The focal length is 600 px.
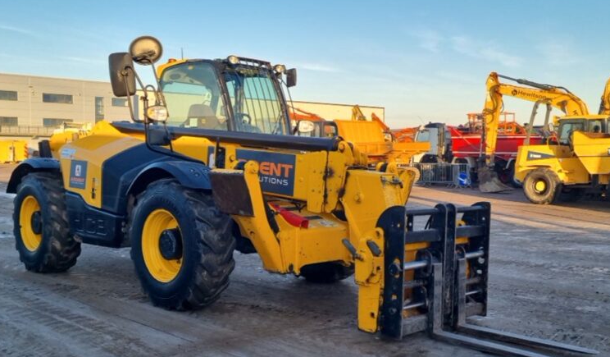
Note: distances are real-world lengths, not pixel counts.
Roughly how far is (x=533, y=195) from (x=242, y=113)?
13388 mm

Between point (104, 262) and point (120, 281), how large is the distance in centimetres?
132

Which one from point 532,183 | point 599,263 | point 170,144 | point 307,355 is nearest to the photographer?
point 307,355

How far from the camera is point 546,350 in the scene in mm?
4283

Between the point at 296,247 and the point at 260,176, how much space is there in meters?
0.84

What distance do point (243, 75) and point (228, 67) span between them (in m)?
0.19

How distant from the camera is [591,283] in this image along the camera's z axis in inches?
264

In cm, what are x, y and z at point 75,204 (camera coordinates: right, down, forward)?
(-248, 28, 649)

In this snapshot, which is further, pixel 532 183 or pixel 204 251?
pixel 532 183

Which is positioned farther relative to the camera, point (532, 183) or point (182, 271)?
point (532, 183)

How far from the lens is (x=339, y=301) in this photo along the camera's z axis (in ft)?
18.8

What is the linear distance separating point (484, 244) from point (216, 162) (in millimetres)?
2509

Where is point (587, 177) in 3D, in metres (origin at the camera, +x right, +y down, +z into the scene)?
(7.82, -0.02, 16.66)

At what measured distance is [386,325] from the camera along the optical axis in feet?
14.4

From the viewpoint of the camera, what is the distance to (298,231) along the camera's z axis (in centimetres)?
489

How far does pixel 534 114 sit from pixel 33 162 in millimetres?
15990

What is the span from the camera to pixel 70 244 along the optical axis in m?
6.74

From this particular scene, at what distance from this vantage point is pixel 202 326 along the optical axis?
16.0 ft

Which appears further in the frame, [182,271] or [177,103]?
[177,103]

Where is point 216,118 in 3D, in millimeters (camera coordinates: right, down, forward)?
(-883, -599, 6036)

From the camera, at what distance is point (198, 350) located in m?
4.27

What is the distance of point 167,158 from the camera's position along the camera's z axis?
5.88 meters

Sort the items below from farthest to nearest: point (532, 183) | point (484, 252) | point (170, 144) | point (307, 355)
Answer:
point (532, 183)
point (170, 144)
point (484, 252)
point (307, 355)
